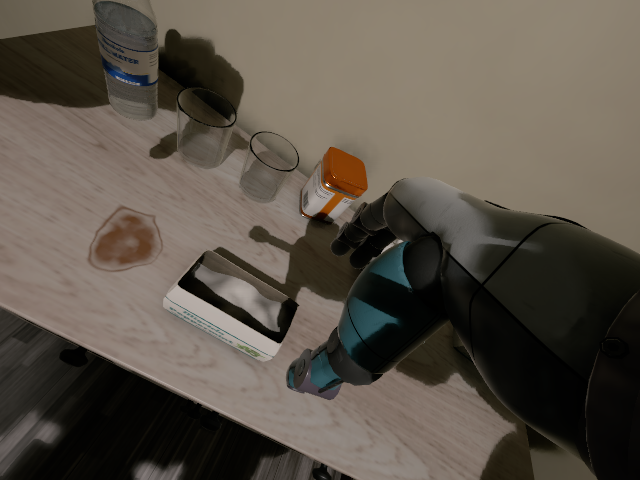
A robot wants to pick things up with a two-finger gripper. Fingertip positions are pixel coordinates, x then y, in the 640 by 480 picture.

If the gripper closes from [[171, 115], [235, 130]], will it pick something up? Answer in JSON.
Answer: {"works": true}

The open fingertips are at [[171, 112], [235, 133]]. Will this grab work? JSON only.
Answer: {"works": true}

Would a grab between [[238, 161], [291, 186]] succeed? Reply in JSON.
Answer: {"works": true}

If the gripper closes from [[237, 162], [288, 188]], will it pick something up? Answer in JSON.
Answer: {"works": true}

